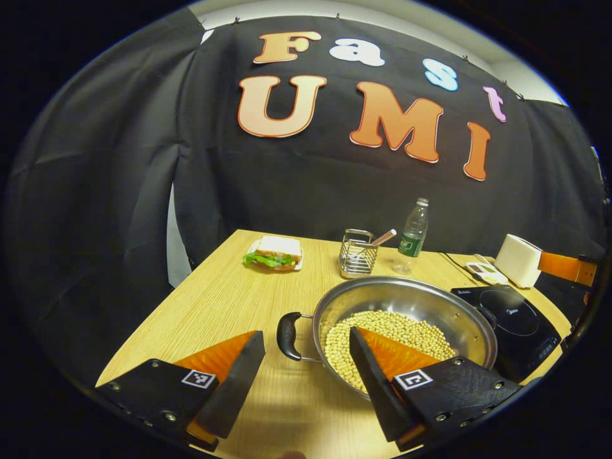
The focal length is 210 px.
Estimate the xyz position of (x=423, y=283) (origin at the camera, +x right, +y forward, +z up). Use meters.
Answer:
(0.214, 0.314, -0.110)

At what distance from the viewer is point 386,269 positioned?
539 millimetres

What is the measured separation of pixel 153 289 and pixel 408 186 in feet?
3.56

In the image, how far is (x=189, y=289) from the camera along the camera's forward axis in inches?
12.57

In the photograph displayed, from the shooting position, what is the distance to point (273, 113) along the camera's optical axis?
2.027ft

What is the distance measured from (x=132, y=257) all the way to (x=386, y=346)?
0.77 m

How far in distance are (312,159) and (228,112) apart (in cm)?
39.2

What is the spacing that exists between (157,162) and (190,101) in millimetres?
314

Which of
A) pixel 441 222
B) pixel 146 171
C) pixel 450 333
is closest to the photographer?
pixel 450 333

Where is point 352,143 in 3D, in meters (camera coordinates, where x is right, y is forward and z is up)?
(0.165, 0.655, 0.347)

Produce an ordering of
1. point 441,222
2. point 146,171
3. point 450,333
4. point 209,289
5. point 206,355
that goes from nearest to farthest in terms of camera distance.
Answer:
point 206,355 < point 450,333 < point 209,289 < point 146,171 < point 441,222

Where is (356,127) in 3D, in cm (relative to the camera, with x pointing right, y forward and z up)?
(17.9, 63.1, 41.3)

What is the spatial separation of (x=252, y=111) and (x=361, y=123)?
40.0 centimetres

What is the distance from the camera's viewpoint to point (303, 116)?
24.45 inches

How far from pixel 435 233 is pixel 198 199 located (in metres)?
0.99

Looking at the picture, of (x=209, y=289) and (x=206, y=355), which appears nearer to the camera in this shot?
(x=206, y=355)

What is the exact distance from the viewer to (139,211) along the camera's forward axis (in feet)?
1.70

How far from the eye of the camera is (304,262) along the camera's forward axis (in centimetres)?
52.2

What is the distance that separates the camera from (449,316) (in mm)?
261

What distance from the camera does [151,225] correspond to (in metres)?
0.57

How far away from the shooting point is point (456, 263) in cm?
57.2

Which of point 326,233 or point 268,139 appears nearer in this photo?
point 268,139
